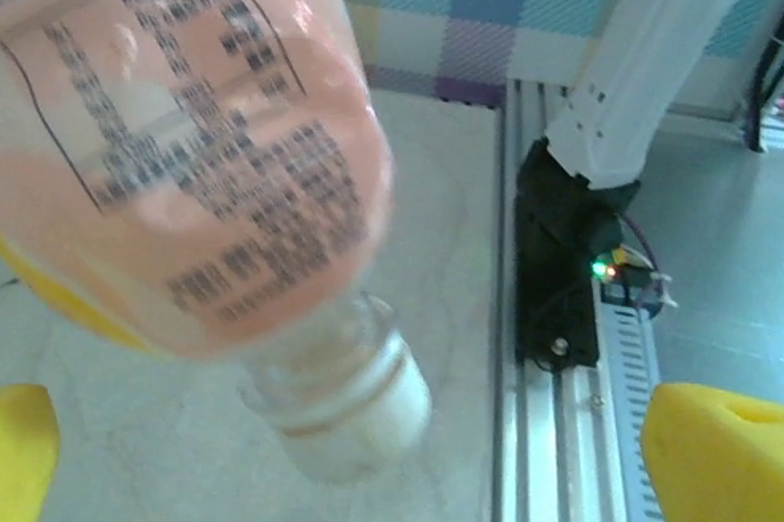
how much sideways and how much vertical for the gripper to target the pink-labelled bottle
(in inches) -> To aim the arm at the pink-labelled bottle, jog it 1.0 inches left and 2.0 inches up.
